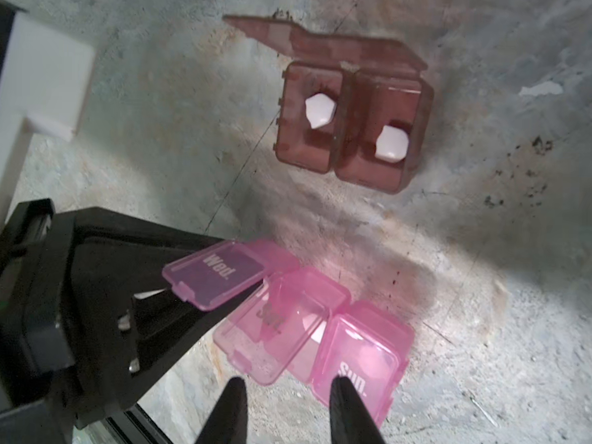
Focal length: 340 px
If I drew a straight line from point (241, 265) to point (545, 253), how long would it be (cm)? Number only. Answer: 11.5
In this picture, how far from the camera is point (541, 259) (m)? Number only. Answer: 0.125
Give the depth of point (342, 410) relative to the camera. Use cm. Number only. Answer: 8.4
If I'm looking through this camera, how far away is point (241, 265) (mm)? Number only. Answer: 152
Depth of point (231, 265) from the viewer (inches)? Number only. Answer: 5.8
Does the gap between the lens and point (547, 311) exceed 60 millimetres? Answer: yes
